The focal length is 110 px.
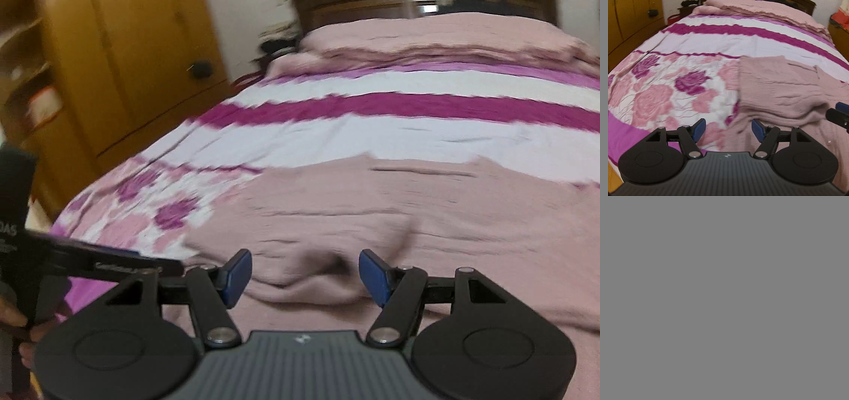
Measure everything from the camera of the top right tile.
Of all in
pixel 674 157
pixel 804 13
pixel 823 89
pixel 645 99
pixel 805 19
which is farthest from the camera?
pixel 804 13

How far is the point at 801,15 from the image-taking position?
0.917m

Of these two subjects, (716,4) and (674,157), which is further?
(716,4)

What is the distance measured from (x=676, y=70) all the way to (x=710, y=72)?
3.95 inches

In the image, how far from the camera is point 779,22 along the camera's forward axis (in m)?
0.797

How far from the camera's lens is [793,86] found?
0.251 metres

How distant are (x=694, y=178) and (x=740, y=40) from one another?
46.5 cm

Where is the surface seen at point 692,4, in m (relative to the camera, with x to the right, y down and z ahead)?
(-0.615, -1.536, 1.394)

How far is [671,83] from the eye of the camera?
0.249 m

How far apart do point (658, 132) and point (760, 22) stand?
90.4 cm

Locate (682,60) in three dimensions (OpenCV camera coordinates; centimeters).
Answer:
(-13.9, -10.4, 31.5)

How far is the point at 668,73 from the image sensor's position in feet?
0.898

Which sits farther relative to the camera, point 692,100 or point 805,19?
point 805,19

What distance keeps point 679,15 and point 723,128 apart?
2155mm

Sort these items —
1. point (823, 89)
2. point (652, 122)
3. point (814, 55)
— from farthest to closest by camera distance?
1. point (814, 55)
2. point (823, 89)
3. point (652, 122)

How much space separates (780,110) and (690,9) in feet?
6.384

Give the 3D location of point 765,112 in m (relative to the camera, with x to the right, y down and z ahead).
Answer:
(0.067, 0.034, 0.198)

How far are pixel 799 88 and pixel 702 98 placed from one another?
228mm

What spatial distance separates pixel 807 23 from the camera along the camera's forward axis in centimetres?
79.3

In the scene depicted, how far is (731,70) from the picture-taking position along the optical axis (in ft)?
0.936

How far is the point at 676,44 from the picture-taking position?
0.389 m

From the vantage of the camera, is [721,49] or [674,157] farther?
[721,49]

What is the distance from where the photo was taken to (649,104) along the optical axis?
0.205 meters
